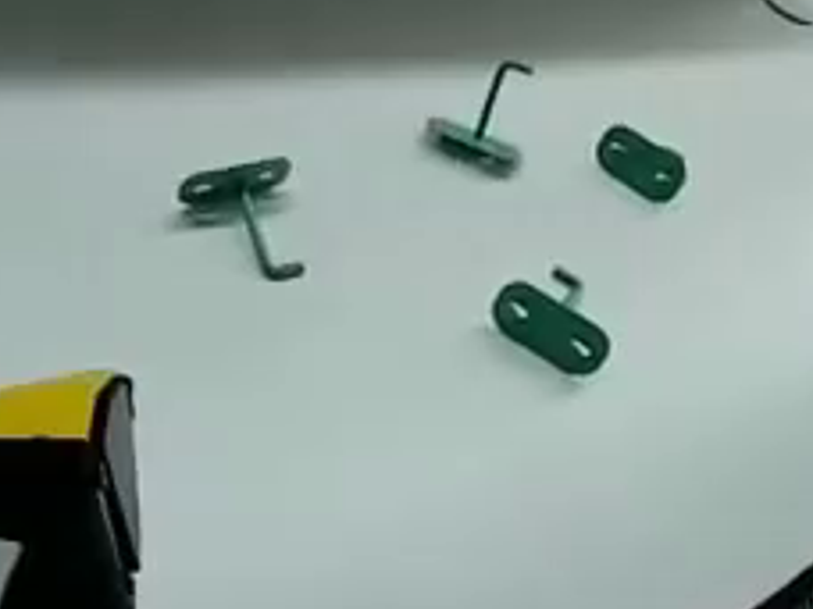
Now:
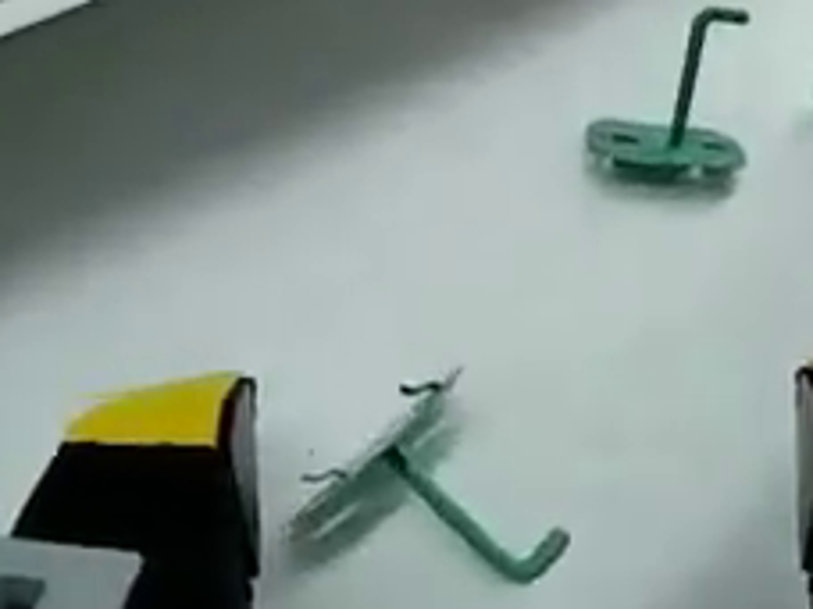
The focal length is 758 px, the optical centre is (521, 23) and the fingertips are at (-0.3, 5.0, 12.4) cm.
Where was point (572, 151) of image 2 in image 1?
[422, 129]
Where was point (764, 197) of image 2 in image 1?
[532, 193]
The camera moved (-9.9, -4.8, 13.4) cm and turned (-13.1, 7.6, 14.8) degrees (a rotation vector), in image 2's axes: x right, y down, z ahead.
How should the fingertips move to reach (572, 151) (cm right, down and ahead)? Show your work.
Match in image 1: (422, 129)
Lens distortion: small
Without the rotation = (422, 129) rotated by (13.1, -7.6, -14.8) degrees = (328, -8)
Shift in x = 328 − 572 = -244 px
Pixels from centre = 328 − 521 = -193 px
Depth = (focal length × move right − pixels from centre × move ahead) ÷ shift = (758 × (-9.9) − (-193) × 13.4) ÷ (-244) = (-7504.2 − (-2586.2)) ÷ (-244) = -4918 ÷ (-244) = 20.2 cm
Right of the camera = (x − centre x) × depth ÷ focal length = (572 − 521) × 20.2 ÷ 758 = 1.4 cm
Down from the camera = (y − centre y) × depth ÷ focal length = (151 − 23) × 20.2 ÷ 758 = 3.4 cm
Offset = (right, down, depth) − fingertips = (1.4, 3.4, 20.2) − (-0.3, 5.0, 12.4) = (1.7, -1.6, 7.8) cm
Between the fingers? no
